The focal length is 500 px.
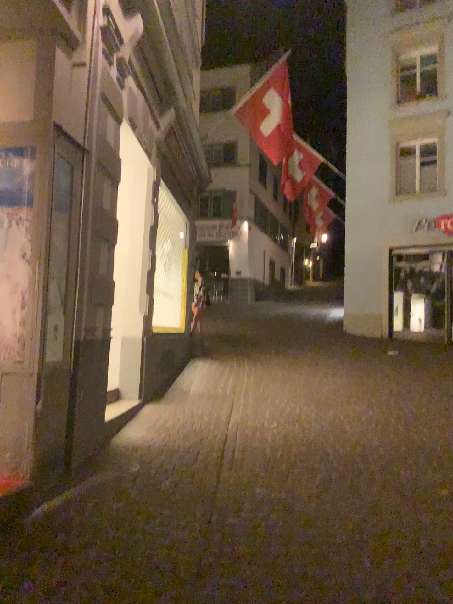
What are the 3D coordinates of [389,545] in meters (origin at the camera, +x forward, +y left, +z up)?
(2.93, -0.96, -1.46)

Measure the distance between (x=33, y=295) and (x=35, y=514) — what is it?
1365 mm

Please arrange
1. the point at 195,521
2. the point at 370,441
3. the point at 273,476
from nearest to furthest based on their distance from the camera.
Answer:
the point at 195,521
the point at 273,476
the point at 370,441

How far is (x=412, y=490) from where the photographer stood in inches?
148

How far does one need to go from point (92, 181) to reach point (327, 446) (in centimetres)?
315

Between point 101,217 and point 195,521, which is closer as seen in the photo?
point 195,521

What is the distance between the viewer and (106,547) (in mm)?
2750

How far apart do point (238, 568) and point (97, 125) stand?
3.27m

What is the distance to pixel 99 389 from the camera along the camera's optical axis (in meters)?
4.23

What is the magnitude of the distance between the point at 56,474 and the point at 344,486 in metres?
2.11

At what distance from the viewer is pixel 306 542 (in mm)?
2947

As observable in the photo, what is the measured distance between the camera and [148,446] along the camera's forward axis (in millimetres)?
4484

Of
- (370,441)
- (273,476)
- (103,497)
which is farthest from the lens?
(370,441)

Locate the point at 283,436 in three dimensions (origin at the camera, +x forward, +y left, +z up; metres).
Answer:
(4.94, -0.57, -1.38)

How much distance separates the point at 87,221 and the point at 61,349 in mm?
1008

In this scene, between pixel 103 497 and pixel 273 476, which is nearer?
pixel 103 497

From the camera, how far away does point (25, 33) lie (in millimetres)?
3330

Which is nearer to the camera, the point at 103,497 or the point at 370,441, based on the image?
the point at 103,497

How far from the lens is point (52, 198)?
337 centimetres

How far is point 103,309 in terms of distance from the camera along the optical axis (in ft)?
13.8

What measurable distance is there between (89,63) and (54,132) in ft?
2.54

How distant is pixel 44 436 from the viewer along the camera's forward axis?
330 centimetres

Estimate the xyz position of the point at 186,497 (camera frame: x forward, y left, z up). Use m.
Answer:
(3.51, 0.27, -1.41)
